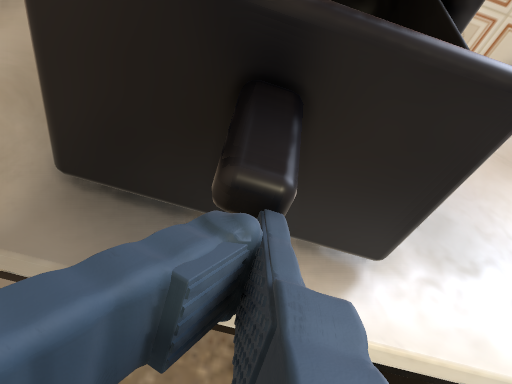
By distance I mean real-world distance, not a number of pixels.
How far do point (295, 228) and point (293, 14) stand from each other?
145 millimetres

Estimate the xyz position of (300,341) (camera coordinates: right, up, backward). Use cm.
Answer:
(0.8, -2.8, -7.0)

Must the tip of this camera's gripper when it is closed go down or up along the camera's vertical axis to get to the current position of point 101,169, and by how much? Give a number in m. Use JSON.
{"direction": "up", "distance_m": 0.035}

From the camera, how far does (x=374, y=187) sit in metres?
0.22

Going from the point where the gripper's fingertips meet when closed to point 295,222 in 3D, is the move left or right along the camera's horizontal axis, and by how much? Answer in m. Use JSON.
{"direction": "right", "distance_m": 0.031}

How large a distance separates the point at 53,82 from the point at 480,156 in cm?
23.0

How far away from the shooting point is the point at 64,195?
0.855 feet

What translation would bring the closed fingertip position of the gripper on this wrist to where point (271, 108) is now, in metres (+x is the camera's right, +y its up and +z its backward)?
(0.010, 0.057, -0.018)

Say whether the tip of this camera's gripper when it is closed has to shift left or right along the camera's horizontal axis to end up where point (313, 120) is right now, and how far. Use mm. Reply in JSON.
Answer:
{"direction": "right", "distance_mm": 34}

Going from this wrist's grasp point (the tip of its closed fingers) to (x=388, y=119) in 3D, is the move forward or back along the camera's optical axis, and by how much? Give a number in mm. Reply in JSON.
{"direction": "forward", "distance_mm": 43}

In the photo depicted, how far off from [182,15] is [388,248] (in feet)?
0.66

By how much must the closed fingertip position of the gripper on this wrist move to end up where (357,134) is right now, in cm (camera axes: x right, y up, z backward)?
(5.7, 5.1, -5.2)

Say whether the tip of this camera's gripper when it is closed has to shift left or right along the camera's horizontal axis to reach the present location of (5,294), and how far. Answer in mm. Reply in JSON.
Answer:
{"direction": "left", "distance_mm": 38}

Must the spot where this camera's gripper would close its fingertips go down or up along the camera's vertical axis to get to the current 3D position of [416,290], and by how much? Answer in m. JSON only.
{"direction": "down", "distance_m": 0.058}

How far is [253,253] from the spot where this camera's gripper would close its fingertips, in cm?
2.9

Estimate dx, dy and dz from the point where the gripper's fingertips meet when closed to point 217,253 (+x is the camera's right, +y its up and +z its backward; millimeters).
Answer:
(-7, 4, 44)

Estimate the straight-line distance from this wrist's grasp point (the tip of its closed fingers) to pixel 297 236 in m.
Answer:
0.13

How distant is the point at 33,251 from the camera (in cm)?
22.9

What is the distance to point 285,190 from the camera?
0.13 meters

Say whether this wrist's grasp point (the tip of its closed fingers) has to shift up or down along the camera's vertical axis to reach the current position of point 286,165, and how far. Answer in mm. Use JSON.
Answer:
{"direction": "up", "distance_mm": 30}
